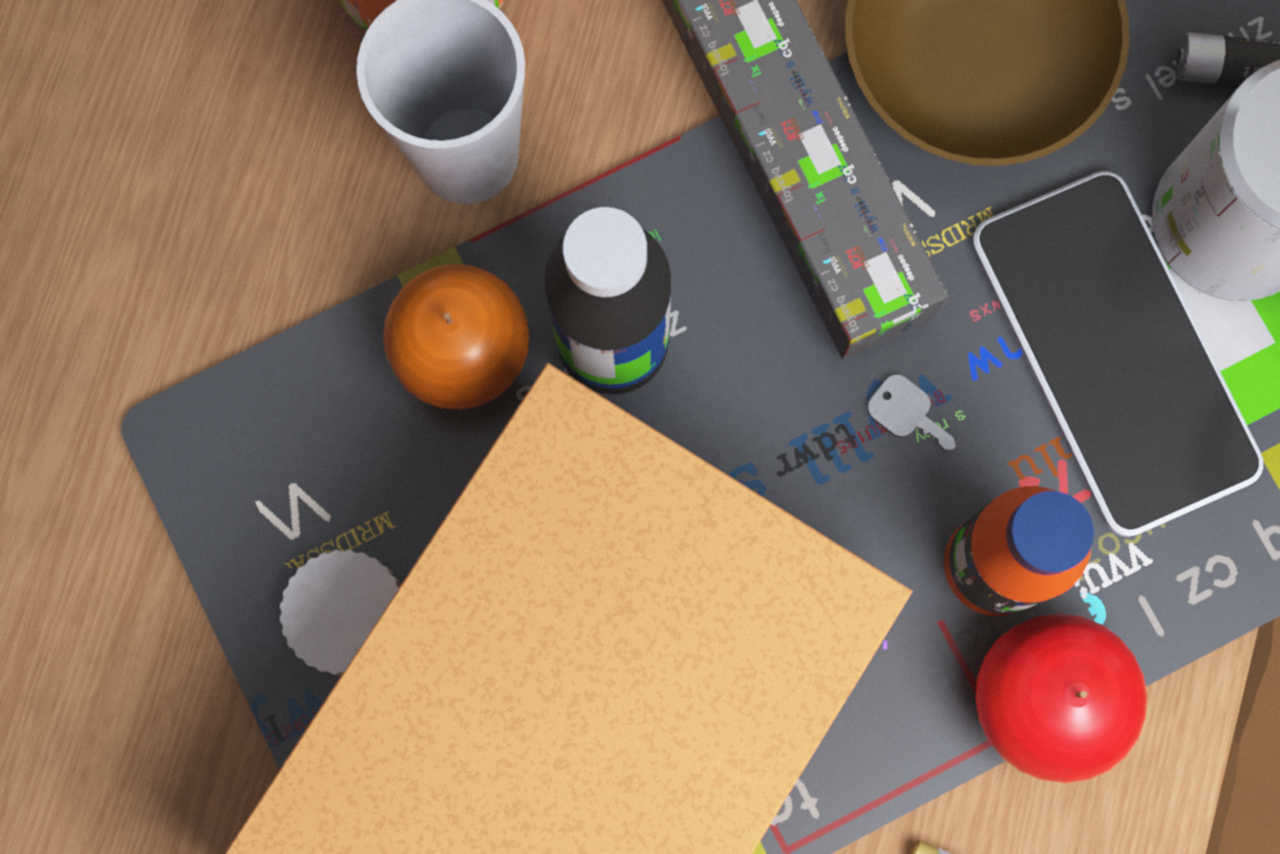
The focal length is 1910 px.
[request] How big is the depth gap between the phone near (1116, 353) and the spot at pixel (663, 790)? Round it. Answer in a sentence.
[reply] Along the optical axis, the phone near (1116, 353) is offset behind the spot at pixel (663, 790) by 0.11 m.
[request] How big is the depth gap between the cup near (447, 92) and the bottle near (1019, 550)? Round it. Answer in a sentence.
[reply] Along the optical axis, the cup near (447, 92) is offset behind the bottle near (1019, 550) by 0.13 m.
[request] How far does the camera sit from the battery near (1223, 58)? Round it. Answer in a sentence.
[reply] The camera sees the battery near (1223, 58) at a depth of 0.84 m.
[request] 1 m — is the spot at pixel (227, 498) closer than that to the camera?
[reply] yes
